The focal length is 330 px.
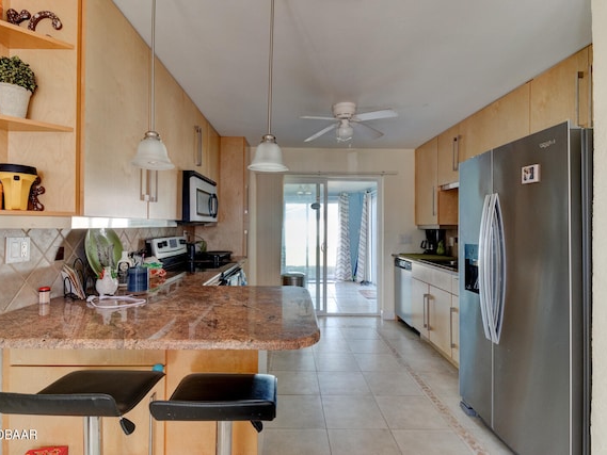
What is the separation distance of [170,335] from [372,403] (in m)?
1.87

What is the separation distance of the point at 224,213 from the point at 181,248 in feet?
3.19

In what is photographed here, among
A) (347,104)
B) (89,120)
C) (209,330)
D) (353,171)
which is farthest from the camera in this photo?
(353,171)

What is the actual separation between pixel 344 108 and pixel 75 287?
7.26ft

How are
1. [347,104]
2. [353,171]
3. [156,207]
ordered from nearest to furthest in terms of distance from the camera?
[156,207] < [347,104] < [353,171]

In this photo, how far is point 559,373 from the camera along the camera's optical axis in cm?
155

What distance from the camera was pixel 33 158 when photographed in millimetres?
1265

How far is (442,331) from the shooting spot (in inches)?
125

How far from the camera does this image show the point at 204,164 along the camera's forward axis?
10.6 ft

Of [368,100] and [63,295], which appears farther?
[368,100]

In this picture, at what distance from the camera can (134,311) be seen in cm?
132

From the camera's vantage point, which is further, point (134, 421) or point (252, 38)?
point (252, 38)

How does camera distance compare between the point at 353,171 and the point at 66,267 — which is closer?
the point at 66,267

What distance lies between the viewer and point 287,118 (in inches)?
129

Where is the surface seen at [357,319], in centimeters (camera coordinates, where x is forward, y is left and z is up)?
(456, -74, -125)

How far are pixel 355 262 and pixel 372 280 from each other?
0.58 meters

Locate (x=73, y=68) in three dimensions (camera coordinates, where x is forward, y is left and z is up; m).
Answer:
(1.28, 0.90, 0.62)

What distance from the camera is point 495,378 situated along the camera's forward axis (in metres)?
1.96

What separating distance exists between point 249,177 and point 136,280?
9.24 ft

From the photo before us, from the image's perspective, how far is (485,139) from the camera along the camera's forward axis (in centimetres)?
295

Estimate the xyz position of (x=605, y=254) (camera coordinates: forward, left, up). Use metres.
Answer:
(1.15, -1.02, -0.09)

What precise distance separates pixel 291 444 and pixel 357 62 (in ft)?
7.83

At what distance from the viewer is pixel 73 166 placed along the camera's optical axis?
1.28 meters
